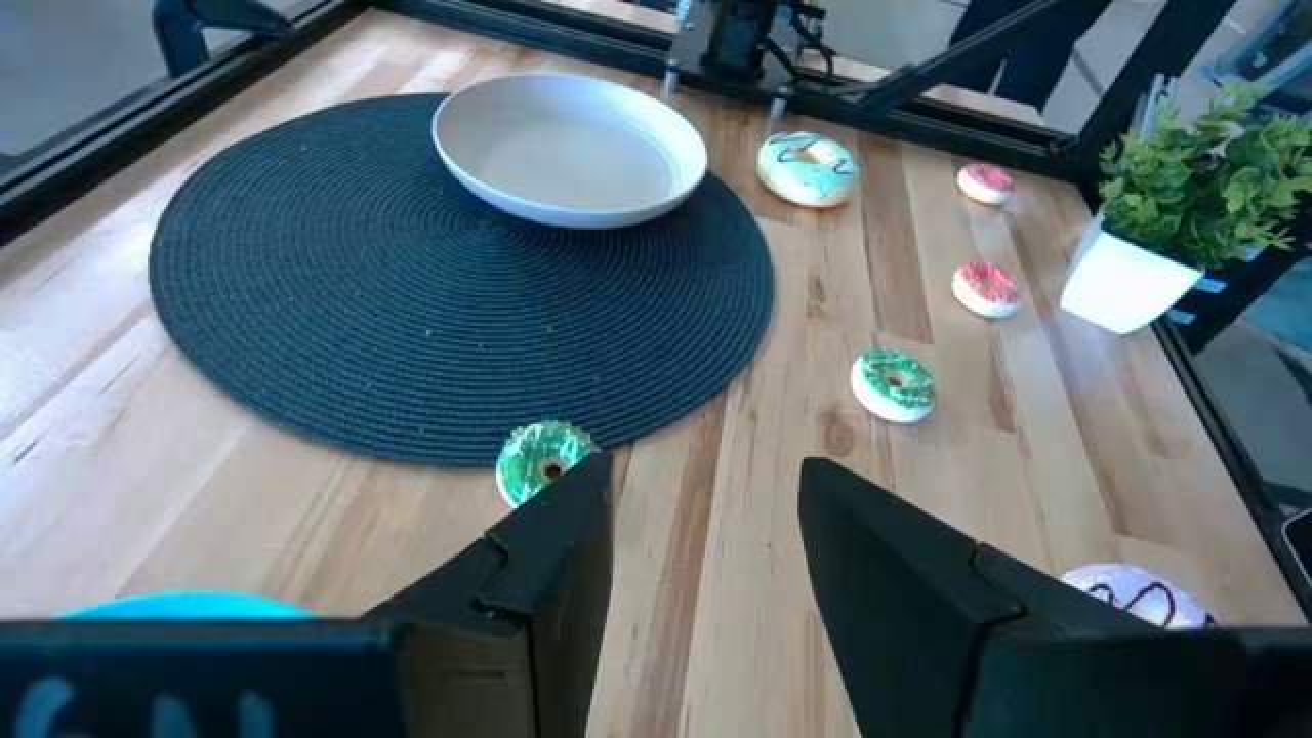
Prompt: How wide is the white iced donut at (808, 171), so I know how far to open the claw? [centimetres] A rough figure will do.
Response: 8

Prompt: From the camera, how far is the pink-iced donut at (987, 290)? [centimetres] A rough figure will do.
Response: 48

